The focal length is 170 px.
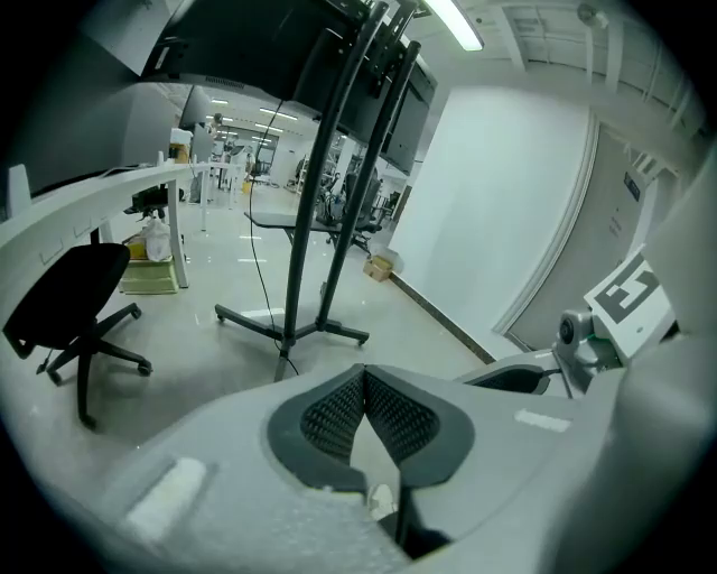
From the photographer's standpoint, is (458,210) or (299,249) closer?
(299,249)

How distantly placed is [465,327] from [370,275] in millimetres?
1086

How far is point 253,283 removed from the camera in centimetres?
112.0

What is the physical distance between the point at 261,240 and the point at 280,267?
617mm

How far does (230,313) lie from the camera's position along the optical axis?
0.700 m

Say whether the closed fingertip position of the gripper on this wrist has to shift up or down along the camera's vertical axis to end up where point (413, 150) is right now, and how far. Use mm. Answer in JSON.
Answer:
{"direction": "up", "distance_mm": 791}

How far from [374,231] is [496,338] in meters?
1.803

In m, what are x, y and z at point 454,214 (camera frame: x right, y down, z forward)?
(0.829, -0.620, 1.347)

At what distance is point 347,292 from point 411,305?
0.653 metres

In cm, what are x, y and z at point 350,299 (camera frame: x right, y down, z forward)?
(-9.2, 12.9, 136.0)

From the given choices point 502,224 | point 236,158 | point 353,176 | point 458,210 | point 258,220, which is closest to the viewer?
point 258,220

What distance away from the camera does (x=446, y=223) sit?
1.411 m

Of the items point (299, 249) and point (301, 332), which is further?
point (301, 332)

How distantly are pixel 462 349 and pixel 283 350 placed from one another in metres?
1.370

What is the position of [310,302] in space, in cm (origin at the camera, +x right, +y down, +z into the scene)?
(-36.2, 13.0, 118.2)

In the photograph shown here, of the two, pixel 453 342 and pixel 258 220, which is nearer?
pixel 258 220

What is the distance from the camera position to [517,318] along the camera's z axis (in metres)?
1.042

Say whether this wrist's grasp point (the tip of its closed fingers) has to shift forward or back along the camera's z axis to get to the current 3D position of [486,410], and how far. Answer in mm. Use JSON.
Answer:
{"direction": "back", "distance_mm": 66}

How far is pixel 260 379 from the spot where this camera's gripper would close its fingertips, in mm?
758

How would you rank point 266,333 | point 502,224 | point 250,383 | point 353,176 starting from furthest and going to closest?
1. point 353,176
2. point 502,224
3. point 266,333
4. point 250,383

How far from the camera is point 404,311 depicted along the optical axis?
4.900ft

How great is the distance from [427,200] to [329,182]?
10.614ft

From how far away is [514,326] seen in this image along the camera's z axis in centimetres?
106.7

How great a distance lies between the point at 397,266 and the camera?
73.55 inches

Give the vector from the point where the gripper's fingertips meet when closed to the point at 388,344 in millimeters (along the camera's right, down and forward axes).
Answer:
(167, 346, 960)

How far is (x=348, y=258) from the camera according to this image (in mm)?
2095

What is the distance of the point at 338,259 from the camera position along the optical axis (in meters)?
0.694
